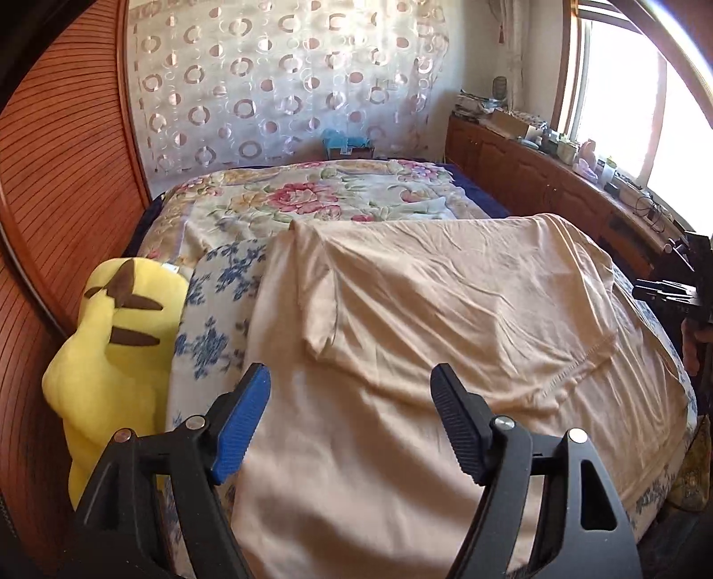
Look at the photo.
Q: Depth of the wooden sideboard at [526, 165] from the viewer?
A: 126.0 cm.
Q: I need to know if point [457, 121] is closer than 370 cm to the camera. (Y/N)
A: Y.
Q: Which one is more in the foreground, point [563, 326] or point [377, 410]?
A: Point [377, 410].
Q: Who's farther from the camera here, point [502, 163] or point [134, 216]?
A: Point [502, 163].
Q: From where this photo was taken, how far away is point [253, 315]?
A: 22.3 cm.
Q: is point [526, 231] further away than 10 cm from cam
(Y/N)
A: Y.
